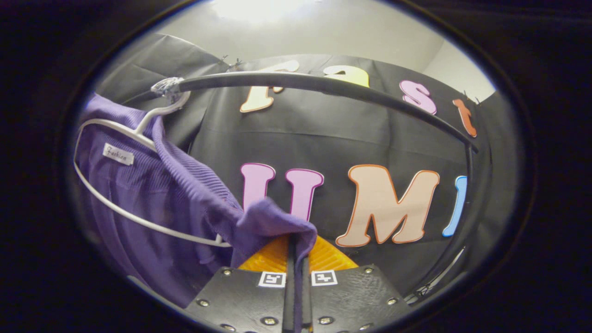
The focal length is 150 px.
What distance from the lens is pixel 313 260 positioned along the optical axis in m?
0.08

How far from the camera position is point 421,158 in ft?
1.22

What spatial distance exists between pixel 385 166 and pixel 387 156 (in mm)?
37

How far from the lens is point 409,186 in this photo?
14.30 inches

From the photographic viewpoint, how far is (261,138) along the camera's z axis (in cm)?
52.2

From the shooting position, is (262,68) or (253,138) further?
(262,68)

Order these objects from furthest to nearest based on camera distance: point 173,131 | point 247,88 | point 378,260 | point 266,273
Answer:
point 247,88 > point 173,131 > point 378,260 > point 266,273

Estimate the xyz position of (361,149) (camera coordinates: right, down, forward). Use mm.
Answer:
(202, -74, 425)

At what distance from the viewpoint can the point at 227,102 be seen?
620 millimetres

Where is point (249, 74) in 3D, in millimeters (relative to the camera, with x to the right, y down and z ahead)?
(-46, -103, 106)

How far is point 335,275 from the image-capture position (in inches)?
2.29

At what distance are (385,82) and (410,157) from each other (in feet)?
1.33

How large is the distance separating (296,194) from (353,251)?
0.950ft

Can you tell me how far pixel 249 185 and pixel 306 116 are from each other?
34.1cm

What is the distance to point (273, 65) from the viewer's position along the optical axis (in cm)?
62.3

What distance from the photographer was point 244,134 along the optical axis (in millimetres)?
546

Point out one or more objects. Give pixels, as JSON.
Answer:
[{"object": "white hanger", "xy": [139, 218]}, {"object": "white label", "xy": [118, 154]}]
